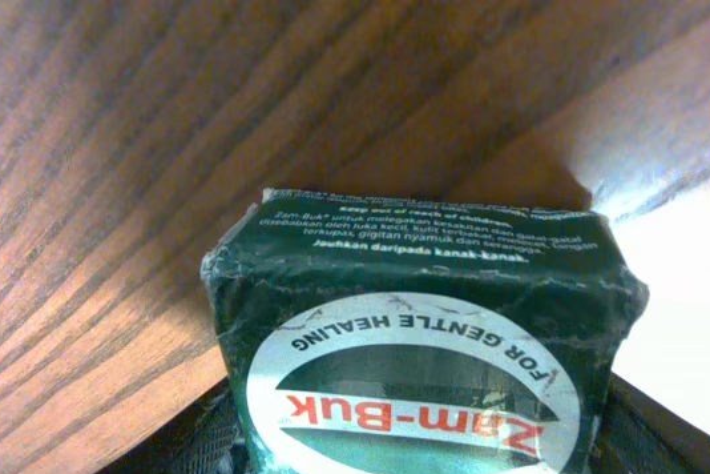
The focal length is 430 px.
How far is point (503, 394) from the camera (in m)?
0.068
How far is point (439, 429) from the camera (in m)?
0.072
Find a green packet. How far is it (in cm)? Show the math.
Pixel: (423, 318)
Edges: (217, 333), (626, 333)
Span in pixels = 626 - 217 = 409 px
Real span ≈ 6.3 cm
Distance from the camera = focal length * real span / span in pixels = 430 * 6.3 / 409 = 6.6 cm
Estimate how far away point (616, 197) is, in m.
0.076
